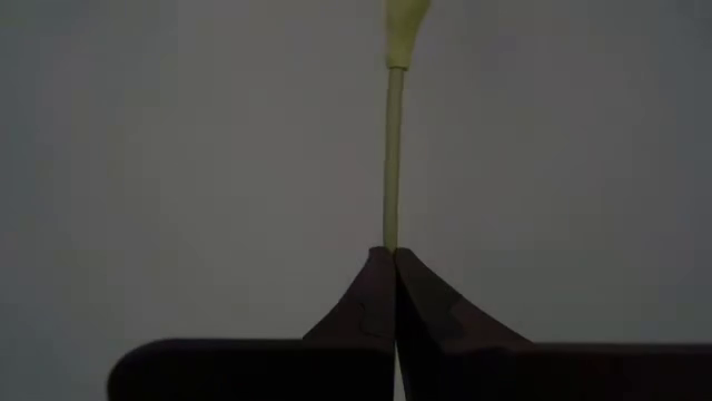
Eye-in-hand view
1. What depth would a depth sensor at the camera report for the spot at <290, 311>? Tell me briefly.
It's 0.182 m away.
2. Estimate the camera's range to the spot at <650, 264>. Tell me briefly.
Looks like 0.138 m.
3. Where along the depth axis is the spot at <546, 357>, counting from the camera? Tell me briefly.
It's about 0.035 m away.
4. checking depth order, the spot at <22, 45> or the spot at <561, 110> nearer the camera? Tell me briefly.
The spot at <561, 110> is closer.
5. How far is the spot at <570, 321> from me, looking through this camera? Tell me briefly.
Around 0.144 m.
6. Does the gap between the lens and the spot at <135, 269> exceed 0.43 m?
No.
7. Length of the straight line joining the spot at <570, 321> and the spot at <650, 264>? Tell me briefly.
Just about 0.037 m.
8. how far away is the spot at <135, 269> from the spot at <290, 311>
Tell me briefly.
Approximately 0.108 m.
